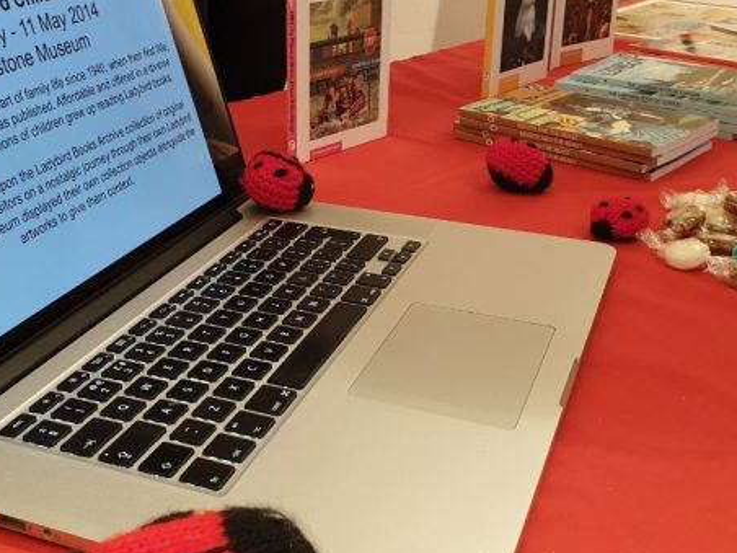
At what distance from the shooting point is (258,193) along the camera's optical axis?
2.41ft

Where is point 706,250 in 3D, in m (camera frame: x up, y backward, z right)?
(0.02, -0.72, 0.26)

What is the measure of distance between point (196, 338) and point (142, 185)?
0.50 feet

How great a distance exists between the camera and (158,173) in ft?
2.19

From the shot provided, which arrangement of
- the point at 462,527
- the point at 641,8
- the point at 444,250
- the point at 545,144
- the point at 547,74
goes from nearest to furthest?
the point at 462,527, the point at 444,250, the point at 545,144, the point at 547,74, the point at 641,8

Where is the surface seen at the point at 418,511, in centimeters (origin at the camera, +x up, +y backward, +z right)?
(-10, -41, 2)

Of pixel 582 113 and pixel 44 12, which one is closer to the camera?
pixel 44 12

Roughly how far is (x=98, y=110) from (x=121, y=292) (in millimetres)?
129

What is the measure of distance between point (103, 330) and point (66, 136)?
0.43ft

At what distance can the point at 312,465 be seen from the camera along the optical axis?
0.44 m

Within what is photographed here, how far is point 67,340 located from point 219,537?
0.80 ft

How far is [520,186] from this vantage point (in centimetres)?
85

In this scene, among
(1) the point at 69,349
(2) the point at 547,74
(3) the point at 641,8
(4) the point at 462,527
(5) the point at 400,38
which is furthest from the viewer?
(5) the point at 400,38

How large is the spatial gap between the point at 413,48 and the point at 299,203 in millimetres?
1879

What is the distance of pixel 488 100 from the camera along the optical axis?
3.36 ft

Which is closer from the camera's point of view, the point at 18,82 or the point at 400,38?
the point at 18,82

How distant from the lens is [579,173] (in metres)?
0.91

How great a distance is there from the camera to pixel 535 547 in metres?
0.42

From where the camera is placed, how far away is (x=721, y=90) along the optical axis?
1.06 m

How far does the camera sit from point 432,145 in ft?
3.26

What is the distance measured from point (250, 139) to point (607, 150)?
0.37m

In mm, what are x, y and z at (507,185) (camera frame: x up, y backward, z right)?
(85, -854, 128)

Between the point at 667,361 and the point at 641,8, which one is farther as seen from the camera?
the point at 641,8
